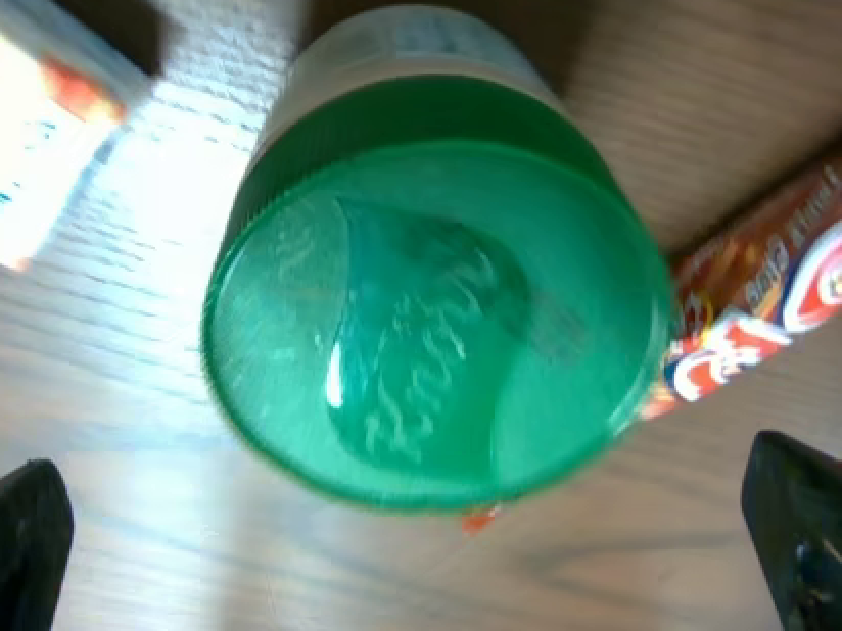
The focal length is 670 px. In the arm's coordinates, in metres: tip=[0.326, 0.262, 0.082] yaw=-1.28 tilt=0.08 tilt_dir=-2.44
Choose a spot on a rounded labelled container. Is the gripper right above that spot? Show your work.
Rounded labelled container: at (434, 317)
Going straight down, the gripper lands at: (387, 455)
Offset right in the picture ≈ 0.006 m
Offset up in the picture ≈ 0.025 m
Picture right, in the arm's axes = (cos(yaw), sin(yaw)) = (cos(-1.28), sin(-1.28)) = (0.287, -0.958)
Picture up, in the arm's axes = (-sin(yaw), cos(yaw)) = (0.958, 0.287)
Move = offset right × picture right + offset up × picture up = 0.006 × (0.287, -0.958) + 0.025 × (0.958, 0.287) = (0.026, 0.001) m
New position = tip + move = (0.326, 0.262) + (0.026, 0.001) = (0.352, 0.263) m
Distance to move = √(0.026² + 0.001²) = 0.026 m
Lined up (within 0.02 m)? 0.026 ≥ 0.02, so no
